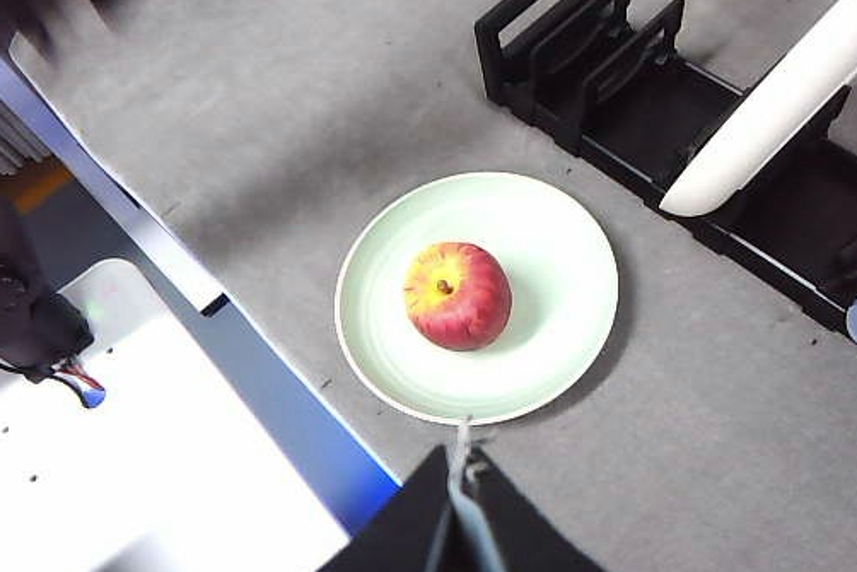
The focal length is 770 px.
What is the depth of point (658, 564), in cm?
45.8
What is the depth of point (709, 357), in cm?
51.1
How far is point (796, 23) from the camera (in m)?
0.623
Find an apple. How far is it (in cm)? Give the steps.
Pixel: (454, 284)
Edges: (405, 297), (511, 297)
Size in pixels = 511 - 405 = 106 px
Real size ~ 6.9 cm
Depth = focal length * real size / size in pixels = 770 * 6.9 / 106 = 50.1 cm
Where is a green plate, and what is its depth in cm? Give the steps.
Pixel: (545, 241)
Edges: (335, 297), (617, 297)
Size in pixels = 617 - 335 = 282 px
Real size ~ 19.8 cm
Depth = focal length * real size / size in pixels = 770 * 19.8 / 282 = 54.1 cm
